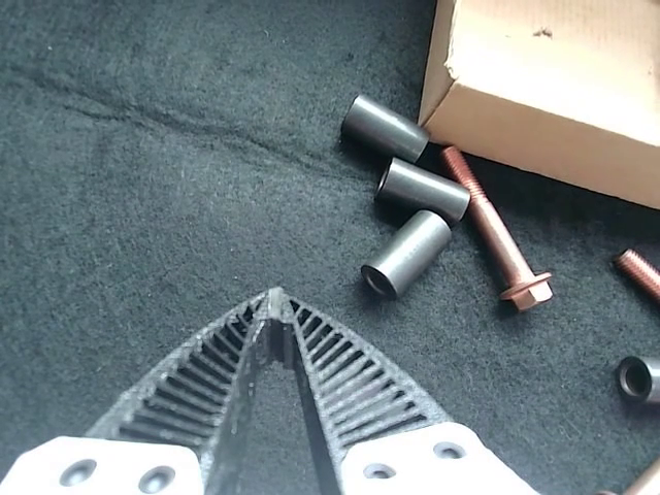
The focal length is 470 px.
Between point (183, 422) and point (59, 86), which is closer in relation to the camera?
point (183, 422)

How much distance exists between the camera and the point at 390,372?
0.094m

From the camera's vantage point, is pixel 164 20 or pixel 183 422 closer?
pixel 183 422

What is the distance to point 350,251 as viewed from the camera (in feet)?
0.578

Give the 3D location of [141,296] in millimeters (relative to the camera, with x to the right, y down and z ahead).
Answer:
(-60, 19, 156)

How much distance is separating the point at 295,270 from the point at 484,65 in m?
0.134

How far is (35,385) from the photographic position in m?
0.142

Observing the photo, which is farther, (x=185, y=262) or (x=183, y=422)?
(x=185, y=262)

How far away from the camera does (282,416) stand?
0.152 meters

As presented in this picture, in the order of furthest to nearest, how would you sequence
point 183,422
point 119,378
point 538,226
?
point 538,226, point 119,378, point 183,422

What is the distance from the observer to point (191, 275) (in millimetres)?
162

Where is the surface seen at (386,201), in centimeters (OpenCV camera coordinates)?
(2.5, -1.5, 18.3)

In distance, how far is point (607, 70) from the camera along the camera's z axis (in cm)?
23.2

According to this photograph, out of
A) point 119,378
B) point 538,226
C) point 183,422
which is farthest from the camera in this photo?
point 538,226

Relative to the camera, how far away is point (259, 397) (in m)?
0.153

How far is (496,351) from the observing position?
0.173 m

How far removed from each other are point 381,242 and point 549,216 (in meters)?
0.076

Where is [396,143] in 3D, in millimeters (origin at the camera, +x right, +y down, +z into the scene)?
(30, -38, 185)

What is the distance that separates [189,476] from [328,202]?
126mm

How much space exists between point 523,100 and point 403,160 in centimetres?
4.8

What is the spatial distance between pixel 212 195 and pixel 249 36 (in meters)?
0.077

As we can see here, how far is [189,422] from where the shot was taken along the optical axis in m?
0.085

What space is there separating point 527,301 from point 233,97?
5.41 inches
